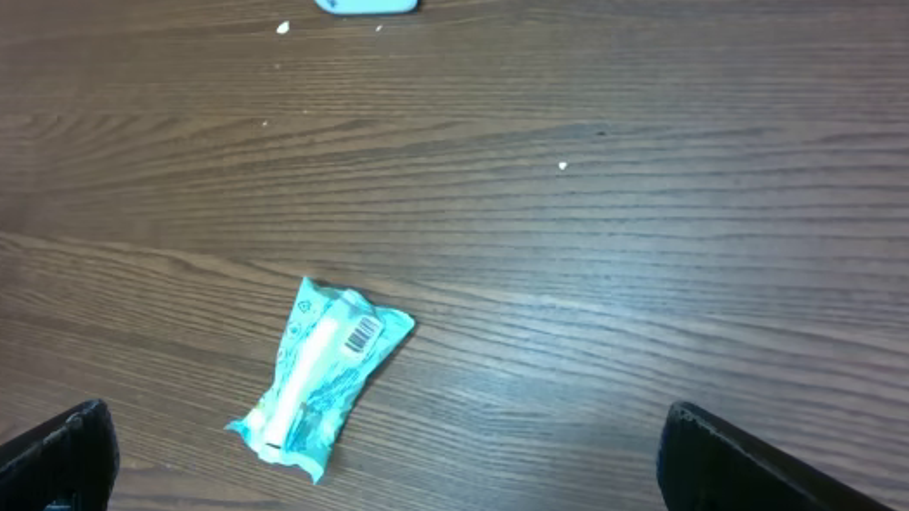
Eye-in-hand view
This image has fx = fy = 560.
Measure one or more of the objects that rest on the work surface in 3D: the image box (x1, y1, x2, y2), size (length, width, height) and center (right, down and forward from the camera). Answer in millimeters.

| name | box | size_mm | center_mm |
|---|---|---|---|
| teal plastic packet | [227, 279, 414, 483] | [118, 75, 46] | [-86, 81, 370] |

